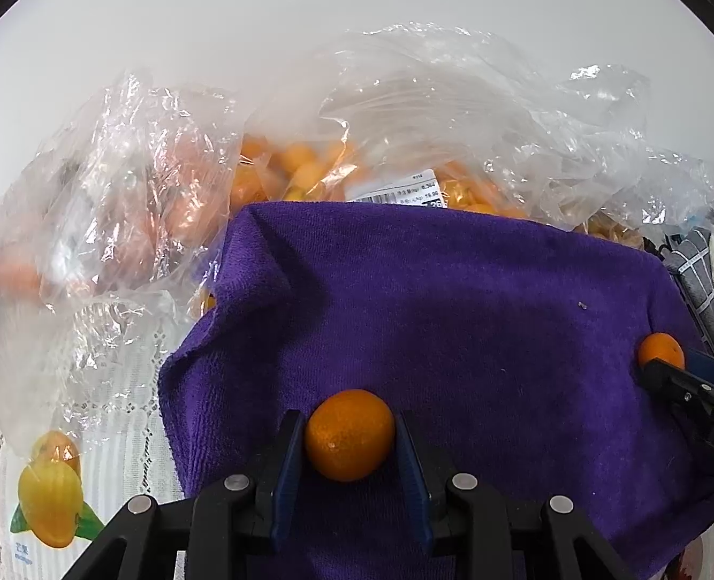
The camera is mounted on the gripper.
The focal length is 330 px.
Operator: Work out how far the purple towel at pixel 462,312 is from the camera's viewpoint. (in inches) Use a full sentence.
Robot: Seen from the camera, the purple towel at pixel 462,312 lies at a depth of 6.7 in.
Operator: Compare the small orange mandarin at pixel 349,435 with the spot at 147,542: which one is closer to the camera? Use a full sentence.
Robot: When the small orange mandarin at pixel 349,435 and the spot at 147,542 are compared by distance to the camera, the closer is the spot at 147,542.
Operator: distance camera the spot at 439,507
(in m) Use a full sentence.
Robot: The camera is separated from the spot at 439,507 by 0.061 m.
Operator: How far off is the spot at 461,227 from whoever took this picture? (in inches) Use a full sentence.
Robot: Along the camera's viewing axis, the spot at 461,227 is 7.0 in out.
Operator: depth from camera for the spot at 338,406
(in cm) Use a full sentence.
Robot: The range from the camera to the spot at 338,406 is 10.6 cm.
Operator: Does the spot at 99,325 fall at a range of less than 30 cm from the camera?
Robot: yes
